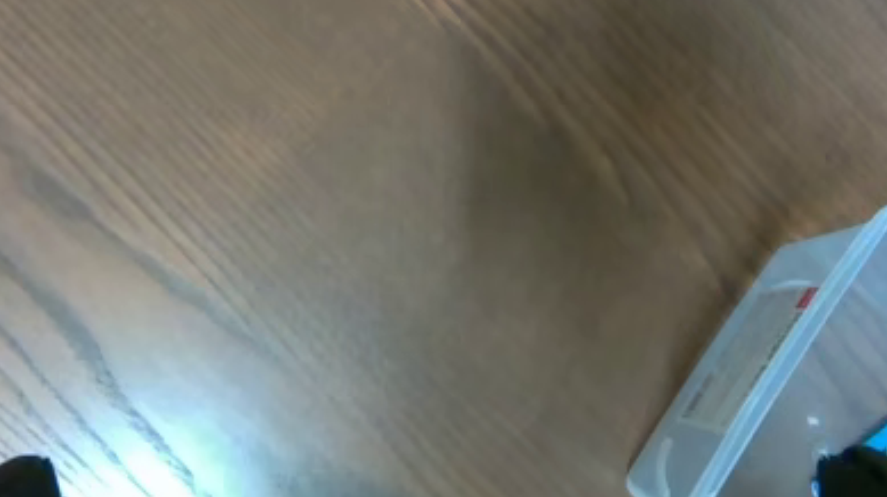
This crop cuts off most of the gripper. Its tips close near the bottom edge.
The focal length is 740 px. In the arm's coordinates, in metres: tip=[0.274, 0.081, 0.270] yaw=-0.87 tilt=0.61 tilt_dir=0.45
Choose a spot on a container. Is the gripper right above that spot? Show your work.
Container: at (883, 324)
Going straight down, the gripper lands at: (365, 364)
Error right in the image: about 0.289 m
Error up in the image: about 0.022 m
Image right, in the arm's axes = (cos(yaw), sin(yaw)) = (cos(-0.87), sin(-0.87)) = (0.645, -0.764)
Image up, in the arm's axes = (-sin(yaw), cos(yaw)) = (0.764, 0.645)
Move = error right * image right + error up * image up = 0.289 * (0.645, -0.764) + 0.022 * (0.764, 0.645) = (0.203, -0.207) m
New position = tip + move = (0.274, 0.081) + (0.203, -0.207) = (0.477, -0.126) m
Length of the move = sqrt(0.203^2 + (-0.207)^2) = 0.290 m
Lined up (within 0.02 m)? 0.290 >= 0.02, so no
